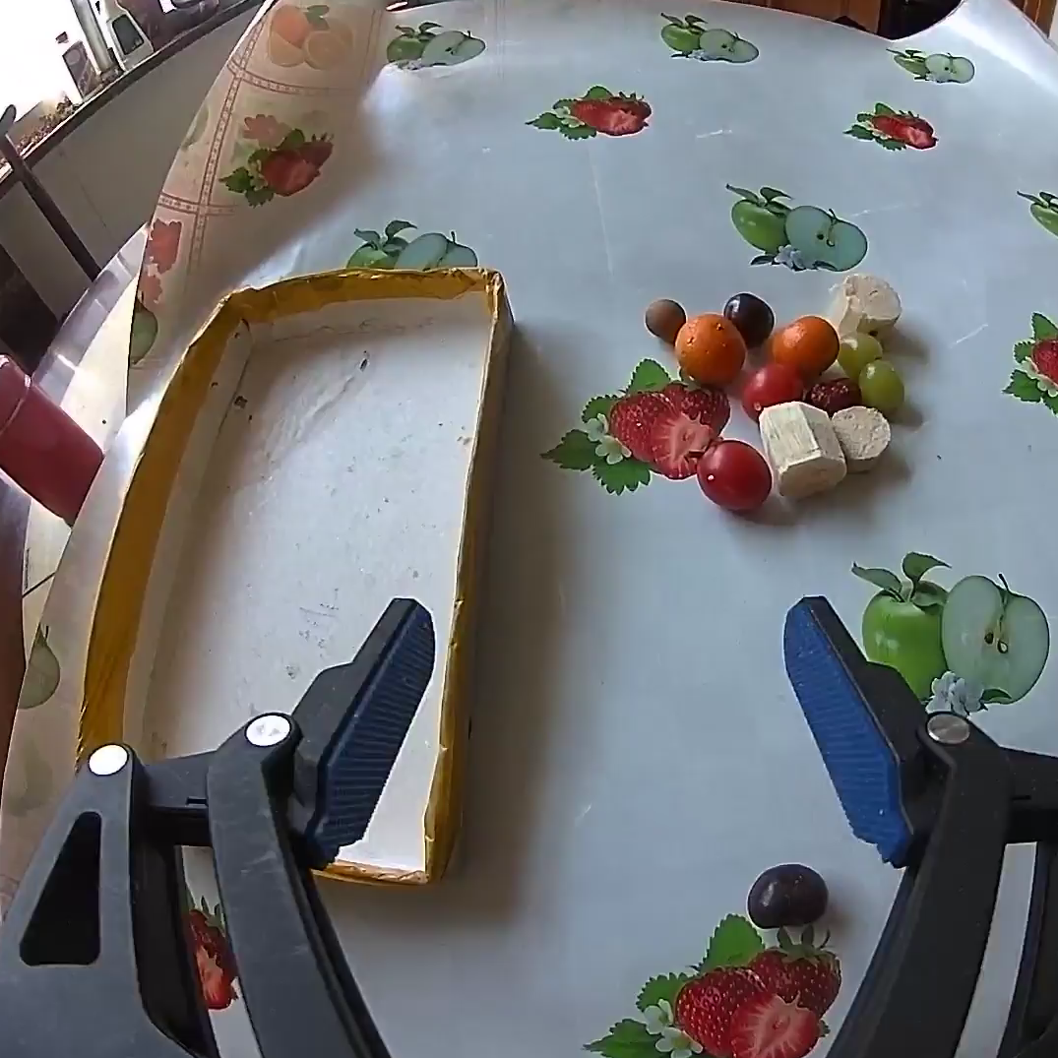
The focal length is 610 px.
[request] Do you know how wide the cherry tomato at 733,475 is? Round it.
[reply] Somewhere near 3 cm.
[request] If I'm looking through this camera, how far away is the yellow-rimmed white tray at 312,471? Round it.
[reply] About 30 cm from the camera.
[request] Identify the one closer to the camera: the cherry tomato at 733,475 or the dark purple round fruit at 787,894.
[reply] The dark purple round fruit is the nearer one.
